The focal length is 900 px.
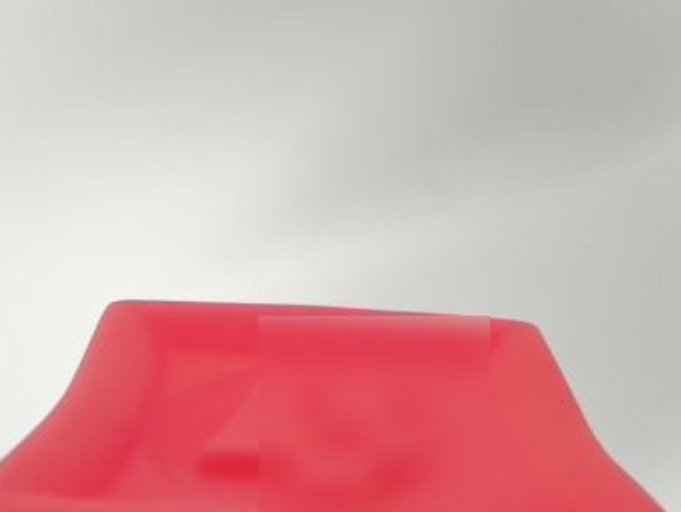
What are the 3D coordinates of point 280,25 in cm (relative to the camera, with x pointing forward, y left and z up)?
(24.5, 1.6, 6.1)

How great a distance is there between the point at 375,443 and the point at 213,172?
18.3cm

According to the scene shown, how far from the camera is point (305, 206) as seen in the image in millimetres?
256

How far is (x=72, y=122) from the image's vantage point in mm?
251

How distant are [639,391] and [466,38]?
0.378 feet

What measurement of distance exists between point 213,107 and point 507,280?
0.316ft

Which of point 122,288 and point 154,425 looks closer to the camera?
point 154,425

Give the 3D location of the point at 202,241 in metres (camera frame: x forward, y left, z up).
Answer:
(0.259, 0.040, 0.004)

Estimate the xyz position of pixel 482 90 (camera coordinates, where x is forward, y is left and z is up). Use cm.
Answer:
(24.8, -3.8, 4.5)

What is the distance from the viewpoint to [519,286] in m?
0.261

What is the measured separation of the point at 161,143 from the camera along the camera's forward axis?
9.93 inches

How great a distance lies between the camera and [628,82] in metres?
0.248

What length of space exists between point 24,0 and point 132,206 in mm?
60

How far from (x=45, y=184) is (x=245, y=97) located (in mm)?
62

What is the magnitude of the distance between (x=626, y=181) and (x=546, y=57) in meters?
0.041

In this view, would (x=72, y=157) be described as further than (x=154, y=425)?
Yes

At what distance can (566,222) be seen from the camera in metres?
0.257

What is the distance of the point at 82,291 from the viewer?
0.861 ft

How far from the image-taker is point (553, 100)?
0.816 feet

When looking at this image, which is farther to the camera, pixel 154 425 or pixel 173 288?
pixel 173 288

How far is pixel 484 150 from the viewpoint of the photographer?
0.252 m
